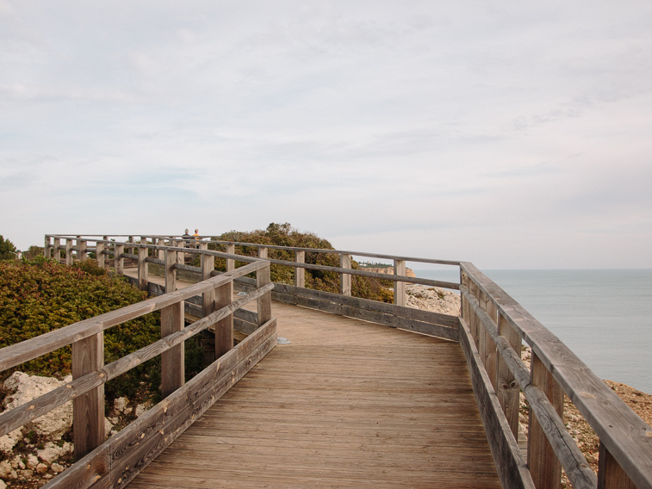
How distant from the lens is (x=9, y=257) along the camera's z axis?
2100 cm

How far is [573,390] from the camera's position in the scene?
1.82m

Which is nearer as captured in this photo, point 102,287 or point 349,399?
point 349,399

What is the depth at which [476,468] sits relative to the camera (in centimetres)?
367

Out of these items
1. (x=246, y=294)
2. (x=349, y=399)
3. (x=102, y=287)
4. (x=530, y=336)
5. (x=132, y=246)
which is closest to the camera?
(x=530, y=336)

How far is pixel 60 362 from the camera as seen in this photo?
647 centimetres

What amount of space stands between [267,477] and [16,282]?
6.88m

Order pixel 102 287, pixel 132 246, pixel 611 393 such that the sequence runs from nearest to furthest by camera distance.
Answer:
pixel 611 393
pixel 102 287
pixel 132 246

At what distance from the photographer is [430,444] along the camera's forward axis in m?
4.08

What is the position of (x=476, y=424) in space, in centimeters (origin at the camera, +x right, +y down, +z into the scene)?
(132, 160, 448)

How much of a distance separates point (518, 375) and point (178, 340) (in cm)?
250

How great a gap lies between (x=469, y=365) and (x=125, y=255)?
398 inches

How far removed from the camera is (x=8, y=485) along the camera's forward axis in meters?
4.42

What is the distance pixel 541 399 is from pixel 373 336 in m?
5.49

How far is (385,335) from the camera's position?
7.96m

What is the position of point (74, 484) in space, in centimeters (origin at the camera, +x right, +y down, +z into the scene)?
(-146, 139, 276)

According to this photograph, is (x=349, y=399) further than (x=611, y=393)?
Yes

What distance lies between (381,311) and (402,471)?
17.4 ft

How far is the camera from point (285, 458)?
3.82 meters

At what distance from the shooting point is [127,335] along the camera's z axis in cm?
772

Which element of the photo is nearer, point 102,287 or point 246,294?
point 246,294

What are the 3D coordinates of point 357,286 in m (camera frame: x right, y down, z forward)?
(1.11, 1.51, 17.77)

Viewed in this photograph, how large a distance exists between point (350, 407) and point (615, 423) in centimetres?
355
